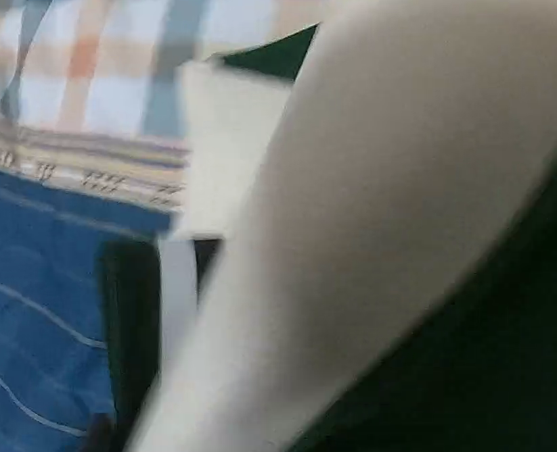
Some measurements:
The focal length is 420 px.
- Find the depth of the spot at pixel (136, 215).
[A] 5.7 inches
[B] 9.9 inches
- A
- Tell me the distance between the camera and the spot at pixel (7, 450).
[A] 5.8 inches
[B] 1.2 inches
[C] 2.6 inches
- A
- Is the spot at pixel (152, 206) less than 10 inches from the camera?
[A] No
[B] Yes
- B
- Is the spot at pixel (170, 208) less than 4 inches from the camera?
[A] Yes
[B] No
- B
- distance from camera to the spot at pixel (481, 392)?
[A] 4.0 inches
[B] 7.8 inches
[C] 2.1 inches
[D] 1.1 inches
- A
- Camera distance of the spot at pixel (455, 423)?
[A] 4.1 inches
[B] 2.5 inches
[C] 6.9 inches
[D] 11.5 inches
- A
- What is the distance between the camera and the spot at pixel (31, 438)?
[A] 5.7 inches
[B] 3.0 inches
[C] 10.8 inches
- A
